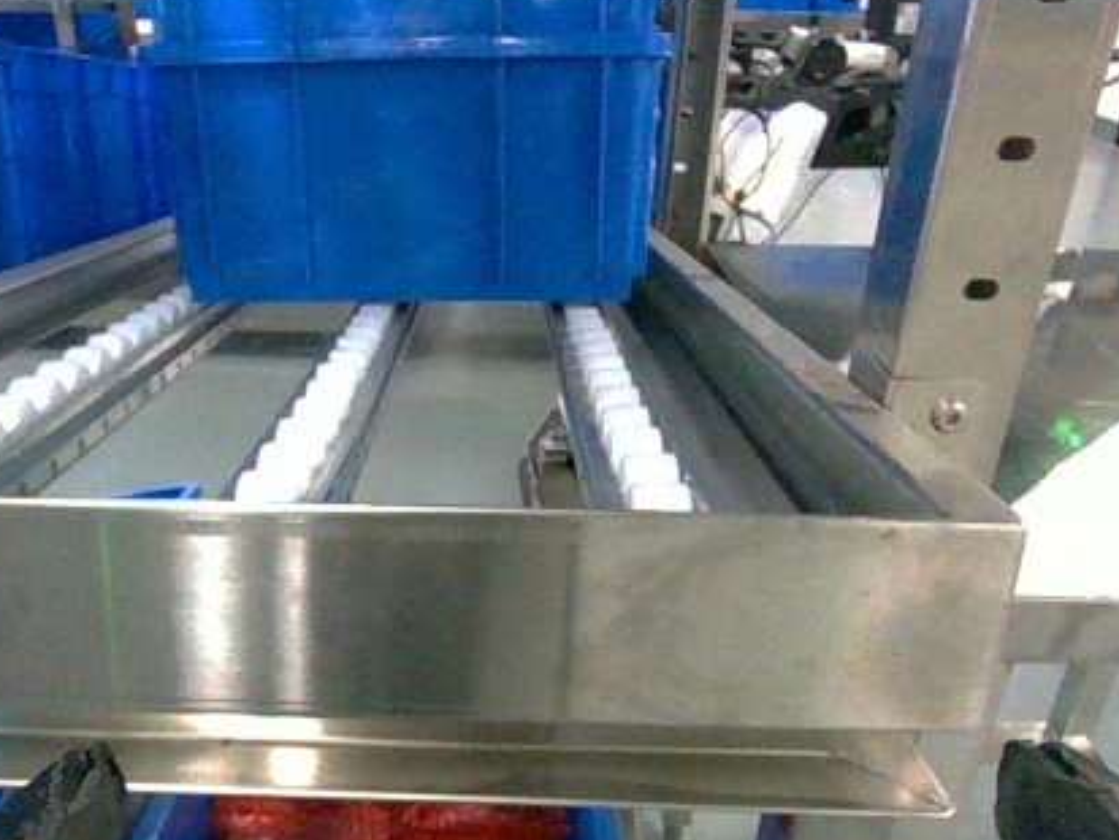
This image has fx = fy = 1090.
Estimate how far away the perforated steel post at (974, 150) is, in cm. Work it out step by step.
True size ≈ 6.5 cm
Edges: (899, 130), (1076, 179)
Apparent size = √((1076 - 899)² + (179 - 130)²) = 184 px
Depth = focal length · true size / apparent size = 1090 · 6.5 / 184 = 38.5 cm
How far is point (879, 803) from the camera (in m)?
0.36
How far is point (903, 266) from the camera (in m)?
0.42
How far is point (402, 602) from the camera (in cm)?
31.7
